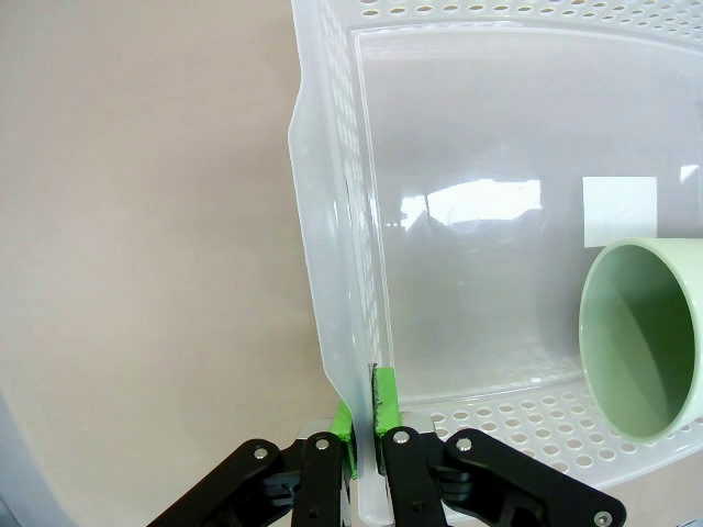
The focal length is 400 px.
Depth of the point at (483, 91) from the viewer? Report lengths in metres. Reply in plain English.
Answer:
I'd estimate 0.173 m.
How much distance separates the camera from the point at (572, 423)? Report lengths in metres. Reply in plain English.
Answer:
The camera is 0.177 m from the point at (572, 423).
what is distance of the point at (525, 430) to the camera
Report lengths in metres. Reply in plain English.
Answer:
It's about 0.183 m away.
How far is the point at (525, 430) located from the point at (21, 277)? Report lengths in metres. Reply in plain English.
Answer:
Approximately 0.363 m.
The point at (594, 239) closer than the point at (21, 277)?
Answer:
yes
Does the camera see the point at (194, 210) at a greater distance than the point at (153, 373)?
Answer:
no
